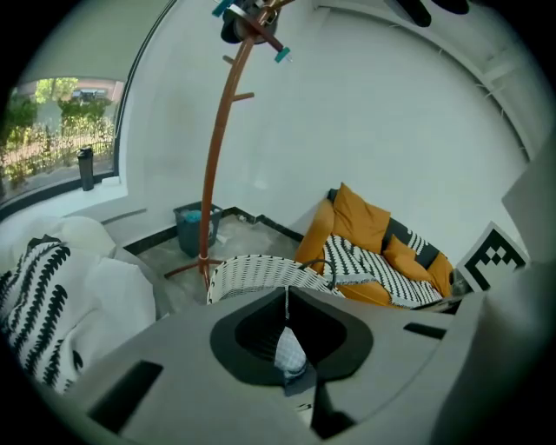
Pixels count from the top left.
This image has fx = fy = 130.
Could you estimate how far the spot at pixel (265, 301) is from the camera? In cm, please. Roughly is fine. 8 cm
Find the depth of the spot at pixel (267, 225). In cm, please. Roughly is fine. 133 cm
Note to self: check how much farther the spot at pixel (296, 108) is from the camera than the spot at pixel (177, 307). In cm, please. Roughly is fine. 46 cm
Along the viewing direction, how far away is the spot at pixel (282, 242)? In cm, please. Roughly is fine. 117 cm
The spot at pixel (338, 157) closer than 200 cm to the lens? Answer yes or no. yes
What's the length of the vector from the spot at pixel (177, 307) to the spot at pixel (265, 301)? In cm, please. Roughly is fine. 70 cm
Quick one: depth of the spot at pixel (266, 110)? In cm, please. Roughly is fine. 94 cm
